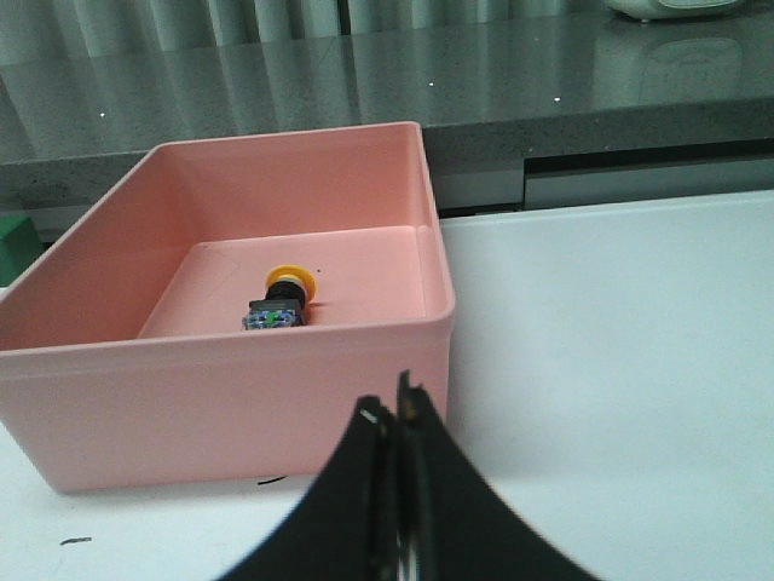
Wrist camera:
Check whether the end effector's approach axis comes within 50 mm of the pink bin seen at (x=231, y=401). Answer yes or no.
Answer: no
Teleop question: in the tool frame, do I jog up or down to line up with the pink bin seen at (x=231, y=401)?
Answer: down
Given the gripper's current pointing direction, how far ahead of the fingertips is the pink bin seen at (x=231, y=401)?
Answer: 15 cm
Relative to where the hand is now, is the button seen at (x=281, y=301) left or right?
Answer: left
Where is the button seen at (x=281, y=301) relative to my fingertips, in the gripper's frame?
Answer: left by 8 cm / down by 9 cm / forward by 28 cm
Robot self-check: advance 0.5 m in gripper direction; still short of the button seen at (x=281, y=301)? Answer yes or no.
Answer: no
